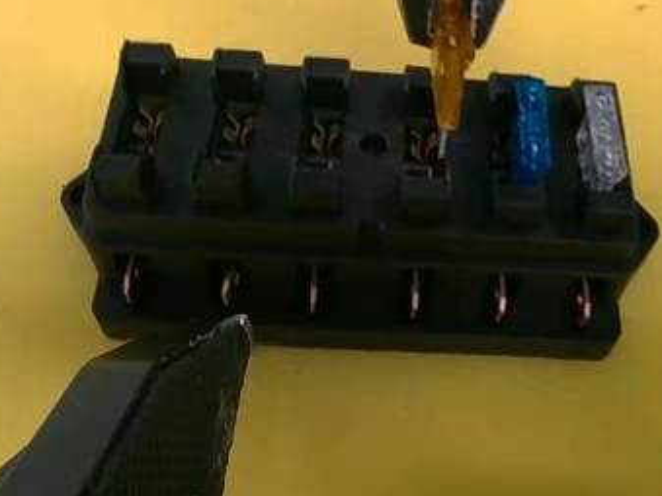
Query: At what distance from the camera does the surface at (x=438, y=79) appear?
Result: I'd say 12.3 centimeters.
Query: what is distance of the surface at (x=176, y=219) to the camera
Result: The camera is 12.8 centimeters from the surface at (x=176, y=219).
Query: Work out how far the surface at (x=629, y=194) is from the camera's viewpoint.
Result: Maybe 12.4 centimeters.
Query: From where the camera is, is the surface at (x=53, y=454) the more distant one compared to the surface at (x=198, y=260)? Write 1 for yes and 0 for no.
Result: 0
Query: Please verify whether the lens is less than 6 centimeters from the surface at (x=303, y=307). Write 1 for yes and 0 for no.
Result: 0
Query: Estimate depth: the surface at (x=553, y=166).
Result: Roughly 13.2 centimeters from the viewpoint.
